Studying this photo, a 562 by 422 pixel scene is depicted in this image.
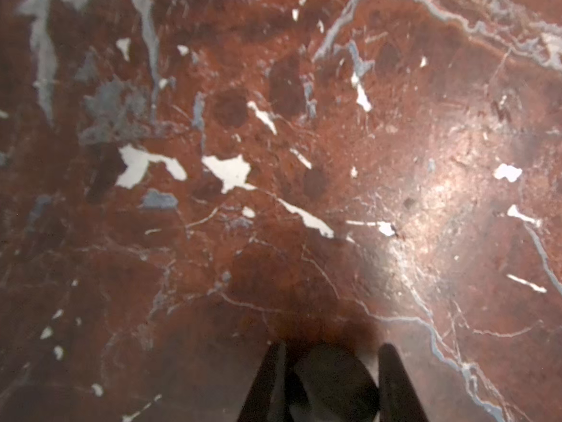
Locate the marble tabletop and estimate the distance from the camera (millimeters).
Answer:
(482, 145), 85 millimeters

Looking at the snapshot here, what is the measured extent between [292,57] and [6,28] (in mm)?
67

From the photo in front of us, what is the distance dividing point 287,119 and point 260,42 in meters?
0.02

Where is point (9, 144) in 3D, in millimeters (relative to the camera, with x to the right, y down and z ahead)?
(-66, -16, 94)

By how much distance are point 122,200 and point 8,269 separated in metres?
0.03

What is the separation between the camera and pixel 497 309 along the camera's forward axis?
97 millimetres

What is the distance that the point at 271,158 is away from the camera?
0.09 meters

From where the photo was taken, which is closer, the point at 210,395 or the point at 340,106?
the point at 340,106

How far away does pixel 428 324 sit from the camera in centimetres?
10.0

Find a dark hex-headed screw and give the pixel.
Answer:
[334, 391]

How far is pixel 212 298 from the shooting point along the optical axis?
101 mm

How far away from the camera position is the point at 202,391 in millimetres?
109

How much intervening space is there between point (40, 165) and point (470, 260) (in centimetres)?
12.2

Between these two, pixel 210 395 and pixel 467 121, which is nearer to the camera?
pixel 467 121

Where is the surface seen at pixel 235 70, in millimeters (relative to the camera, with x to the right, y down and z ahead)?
(-11, -35, 86)

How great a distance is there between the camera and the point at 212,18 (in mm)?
83

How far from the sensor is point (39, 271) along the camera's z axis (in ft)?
0.34

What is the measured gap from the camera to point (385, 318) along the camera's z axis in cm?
10.0
